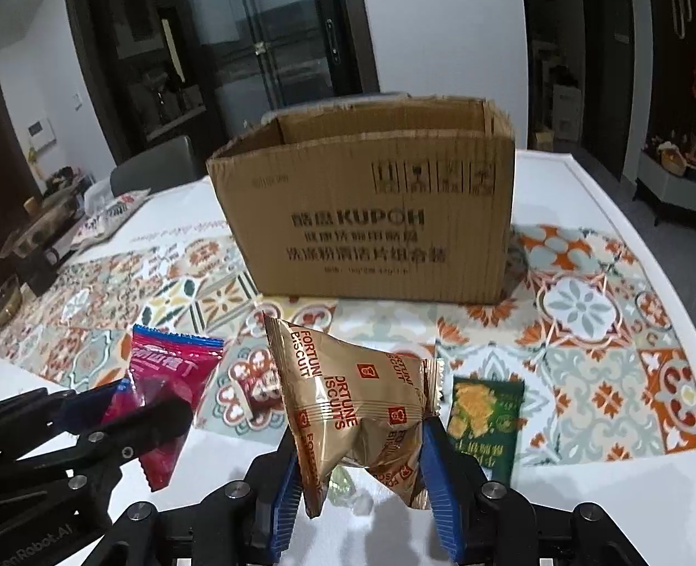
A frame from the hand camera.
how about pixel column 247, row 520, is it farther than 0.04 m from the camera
yep
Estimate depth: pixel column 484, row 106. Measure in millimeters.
~282 mm
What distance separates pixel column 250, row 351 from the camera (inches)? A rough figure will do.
~11 in
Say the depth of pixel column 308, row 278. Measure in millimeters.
~309 mm
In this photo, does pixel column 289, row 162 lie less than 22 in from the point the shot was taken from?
yep
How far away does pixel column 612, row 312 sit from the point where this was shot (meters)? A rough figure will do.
~0.24 m
